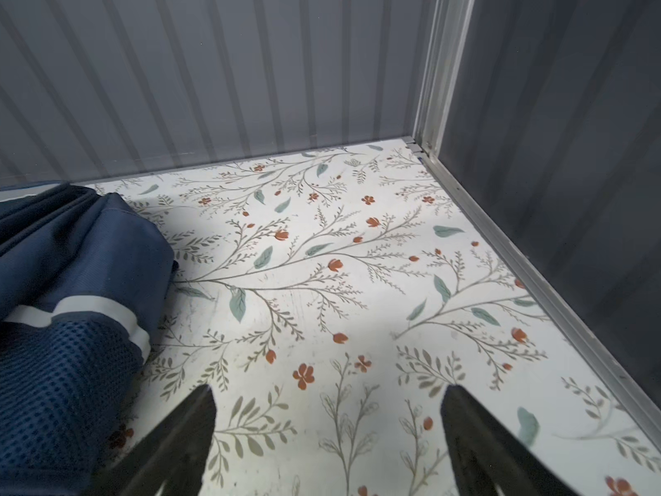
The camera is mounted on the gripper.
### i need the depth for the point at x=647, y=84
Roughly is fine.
Its depth is about 203 mm.

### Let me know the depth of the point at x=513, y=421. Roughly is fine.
The camera is 191 mm from the point at x=513, y=421.

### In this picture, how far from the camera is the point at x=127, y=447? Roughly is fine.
The depth is 189 mm.

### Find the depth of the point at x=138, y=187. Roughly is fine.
Depth: 399 mm.

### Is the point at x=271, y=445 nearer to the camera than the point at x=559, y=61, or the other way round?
The point at x=271, y=445 is the nearer one.

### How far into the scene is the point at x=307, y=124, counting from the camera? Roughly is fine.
Maybe 423 mm.

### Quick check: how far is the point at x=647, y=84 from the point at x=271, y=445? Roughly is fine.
Around 364 mm, point to point.

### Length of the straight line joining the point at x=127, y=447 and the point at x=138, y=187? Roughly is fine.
Estimated: 324 mm.

